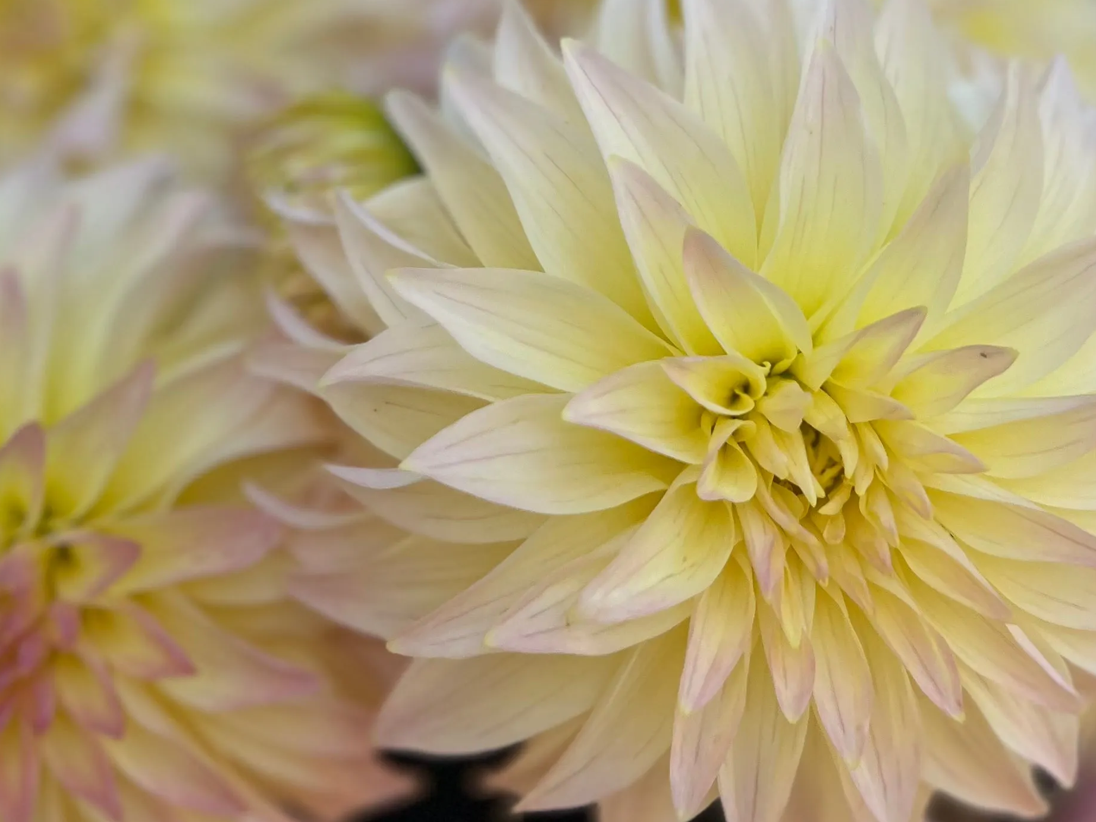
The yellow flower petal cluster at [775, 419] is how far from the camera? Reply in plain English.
The yellow flower petal cluster at [775, 419] appears at a camera distance of 39.2 centimetres.
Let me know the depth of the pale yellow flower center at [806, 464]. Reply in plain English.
The pale yellow flower center at [806, 464] sits 39.3 centimetres from the camera.
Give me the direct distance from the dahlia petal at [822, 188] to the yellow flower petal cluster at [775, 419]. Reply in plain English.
A straight line from the dahlia petal at [822, 188] to the yellow flower petal cluster at [775, 419] would be 4.1 centimetres long.
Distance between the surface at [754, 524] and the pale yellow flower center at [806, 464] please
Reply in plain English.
The direct distance between the surface at [754, 524] and the pale yellow flower center at [806, 464] works out to 1.4 centimetres.
